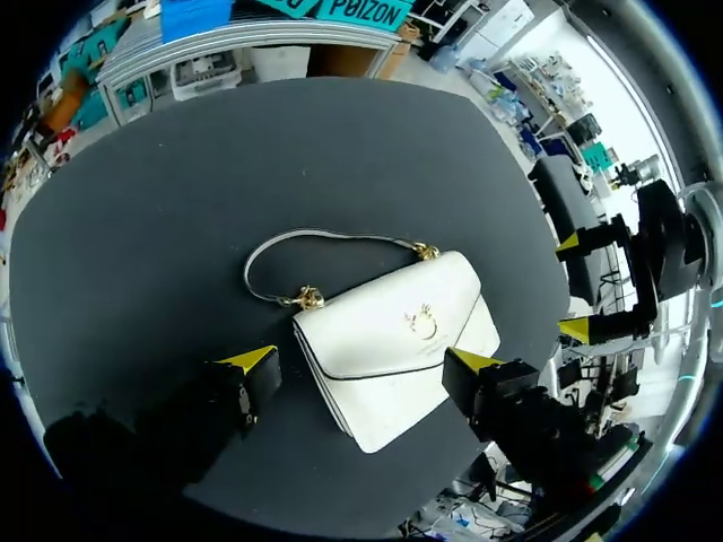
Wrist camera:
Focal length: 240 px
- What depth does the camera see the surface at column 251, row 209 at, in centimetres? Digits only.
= 22.4
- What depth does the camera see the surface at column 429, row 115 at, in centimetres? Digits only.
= 40.0
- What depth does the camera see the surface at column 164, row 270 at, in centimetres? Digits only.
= 17.4
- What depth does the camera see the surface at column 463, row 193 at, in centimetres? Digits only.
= 36.6
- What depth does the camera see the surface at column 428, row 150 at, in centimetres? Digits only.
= 36.0
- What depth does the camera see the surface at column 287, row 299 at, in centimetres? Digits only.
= 21.5
